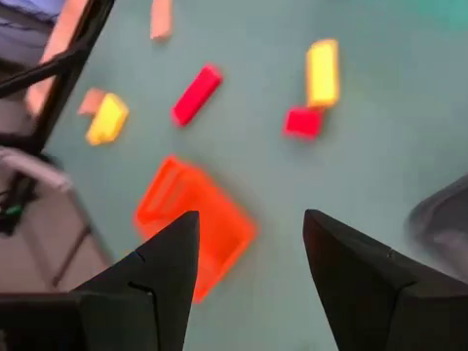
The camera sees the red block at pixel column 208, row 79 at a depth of 16.9 inches.
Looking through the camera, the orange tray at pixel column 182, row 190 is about 18.0 inches away.
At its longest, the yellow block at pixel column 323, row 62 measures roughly 2.7 inches.
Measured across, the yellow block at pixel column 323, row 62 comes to 1.3 inches.
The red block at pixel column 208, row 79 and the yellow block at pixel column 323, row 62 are 6.4 inches apart.
